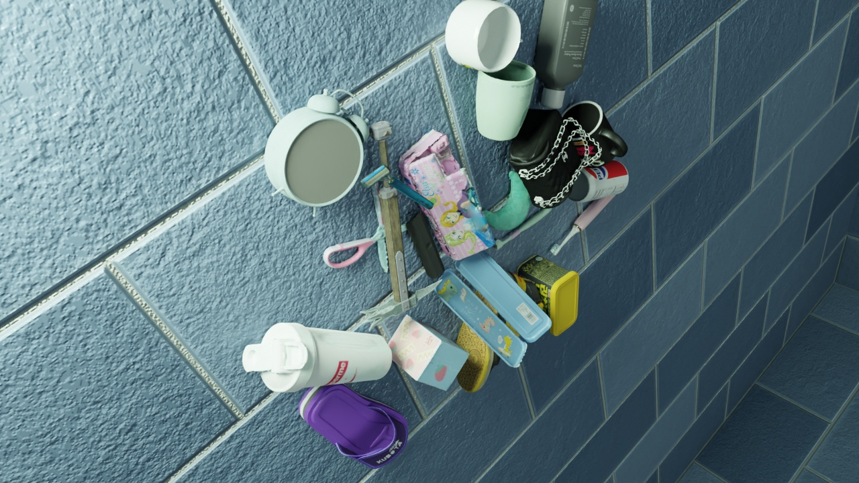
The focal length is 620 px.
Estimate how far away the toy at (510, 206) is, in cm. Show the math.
Edge pixels: (521, 179), (490, 226)
Physical size parallel to the image plane ≈ 10.0 cm
Apparent size = sqrt((521 - 490)^2 + (226 - 179)^2) = 56 px
Depth = focal length * physical size / apparent size = 620 * 10.0 / 56 = 110.7 cm
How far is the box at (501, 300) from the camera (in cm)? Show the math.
Edge pixels: (455, 263), (536, 340)
Physical size parallel to the image plane ≈ 19.5 cm
Apparent size = sqrt((536 - 455)^2 + (340 - 263)^2) = 112 px
Depth = focal length * physical size / apparent size = 620 * 19.5 / 112 = 107.9 cm
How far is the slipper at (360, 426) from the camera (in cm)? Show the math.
Edge pixels: (301, 400), (403, 448)
Physical size parallel to the image plane ≈ 18.9 cm
Apparent size = sqrt((403 - 301)^2 + (448 - 400)^2) = 113 px
Depth = focal length * physical size / apparent size = 620 * 18.9 / 113 = 103.7 cm
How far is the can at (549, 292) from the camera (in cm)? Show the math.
Edge pixels: (530, 256), (574, 323)
Physical size parallel to the image plane ≈ 15.7 cm
Apparent size = sqrt((574 - 530)^2 + (323 - 256)^2) = 80 px
Depth = focal length * physical size / apparent size = 620 * 15.7 / 80 = 121.7 cm
